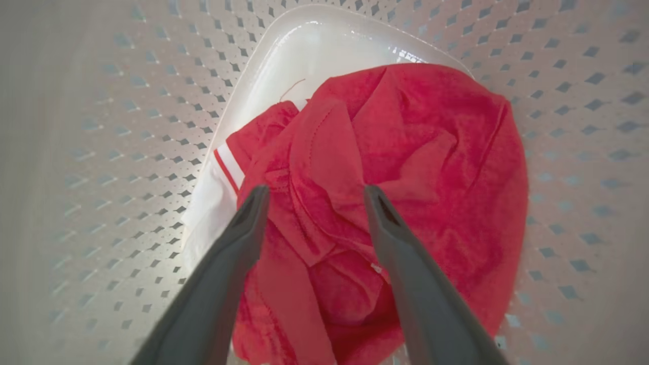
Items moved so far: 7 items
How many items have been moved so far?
So far, 7 items have been moved.

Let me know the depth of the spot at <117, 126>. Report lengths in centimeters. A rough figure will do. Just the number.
13

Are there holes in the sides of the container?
Yes, many small ones.

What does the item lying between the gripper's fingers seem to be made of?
Fabric

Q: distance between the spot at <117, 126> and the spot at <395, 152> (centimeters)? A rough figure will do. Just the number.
16

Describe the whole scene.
A crumpled red piece of cloth with a white stripe near one edge lies at the bottom of a pale basket with many small diamond-shaped holes in its sides. Two dark gripper fingers reach in from the bottom of the view, over the cloth.

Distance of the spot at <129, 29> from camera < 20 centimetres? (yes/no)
Yes.

